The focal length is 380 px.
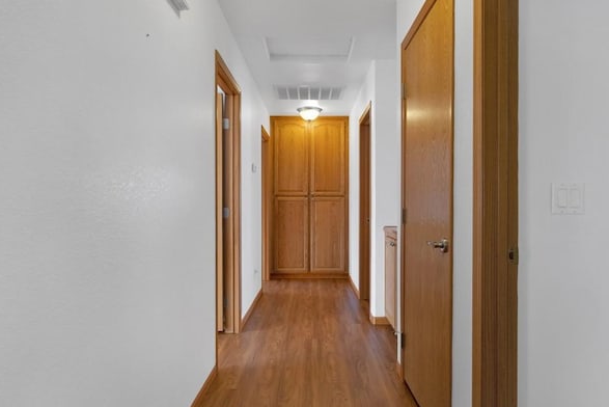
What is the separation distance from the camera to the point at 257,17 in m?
2.67

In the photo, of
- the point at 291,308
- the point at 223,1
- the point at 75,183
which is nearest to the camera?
the point at 75,183

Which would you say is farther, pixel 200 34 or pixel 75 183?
pixel 200 34

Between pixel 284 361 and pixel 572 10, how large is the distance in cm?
243

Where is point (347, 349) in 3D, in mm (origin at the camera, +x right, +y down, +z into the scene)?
(319, 1089, 2846)

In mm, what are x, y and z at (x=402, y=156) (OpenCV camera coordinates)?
(593, -287, 2311)

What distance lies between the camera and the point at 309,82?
4.10m

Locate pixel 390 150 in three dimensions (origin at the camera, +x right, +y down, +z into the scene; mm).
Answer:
(777, -482, 3434)

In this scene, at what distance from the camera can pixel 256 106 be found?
4292 millimetres

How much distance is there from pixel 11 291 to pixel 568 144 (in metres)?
1.61

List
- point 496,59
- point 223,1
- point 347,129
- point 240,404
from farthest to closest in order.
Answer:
point 347,129 → point 223,1 → point 240,404 → point 496,59

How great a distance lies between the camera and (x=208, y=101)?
2275 millimetres

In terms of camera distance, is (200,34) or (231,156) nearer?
(200,34)

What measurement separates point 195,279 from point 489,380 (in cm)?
144

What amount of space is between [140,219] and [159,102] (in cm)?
49

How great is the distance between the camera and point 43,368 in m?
0.89

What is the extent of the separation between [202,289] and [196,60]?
1.25 meters

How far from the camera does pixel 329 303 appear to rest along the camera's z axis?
164 inches

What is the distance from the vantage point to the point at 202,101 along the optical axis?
2173 mm

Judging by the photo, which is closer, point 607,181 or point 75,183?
point 75,183

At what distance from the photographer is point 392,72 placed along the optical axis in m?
3.43

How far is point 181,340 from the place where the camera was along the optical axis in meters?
1.81

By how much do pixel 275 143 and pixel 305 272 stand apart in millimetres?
1925
